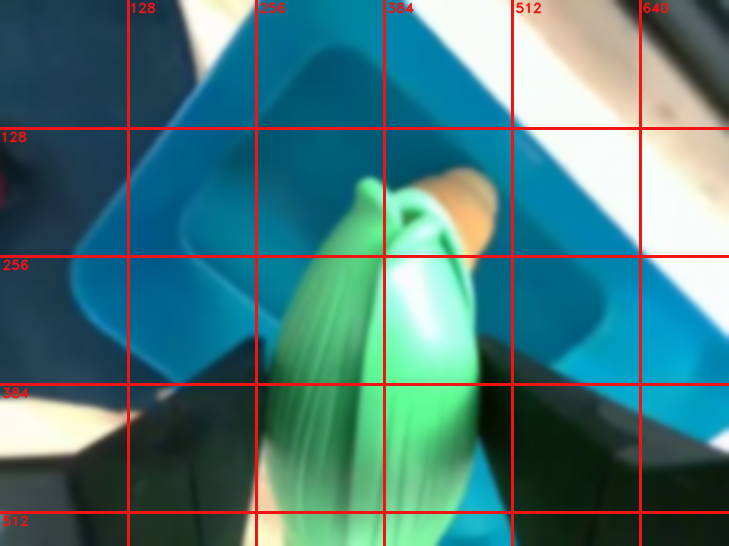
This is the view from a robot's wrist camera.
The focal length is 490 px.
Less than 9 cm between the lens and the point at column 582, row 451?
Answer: yes
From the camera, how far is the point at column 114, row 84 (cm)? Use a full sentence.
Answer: From the viewpoint of this photo, the point at column 114, row 84 is 17.3 cm away.
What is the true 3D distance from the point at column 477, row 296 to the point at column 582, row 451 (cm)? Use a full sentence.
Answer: The point at column 477, row 296 and the point at column 582, row 451 are 15.3 cm apart.
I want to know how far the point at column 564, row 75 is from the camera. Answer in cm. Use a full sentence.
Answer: Looking through the camera, the point at column 564, row 75 is about 19.0 cm away.
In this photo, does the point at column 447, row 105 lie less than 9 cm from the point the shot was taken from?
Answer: no
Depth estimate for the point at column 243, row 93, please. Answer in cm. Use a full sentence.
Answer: The distance between the lens and the point at column 243, row 93 is 16.3 cm.
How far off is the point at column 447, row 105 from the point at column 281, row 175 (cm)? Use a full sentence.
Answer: Going straight from the point at column 281, row 175 to the point at column 447, row 105 covers 7.0 cm.
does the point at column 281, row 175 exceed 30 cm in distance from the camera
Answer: no
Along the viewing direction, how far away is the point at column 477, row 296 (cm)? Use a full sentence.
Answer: Seen from the camera, the point at column 477, row 296 lies at a depth of 21.8 cm.
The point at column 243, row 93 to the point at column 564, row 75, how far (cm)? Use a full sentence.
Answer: A string stretched from the point at column 243, row 93 to the point at column 564, row 75 would measure 12.0 cm.
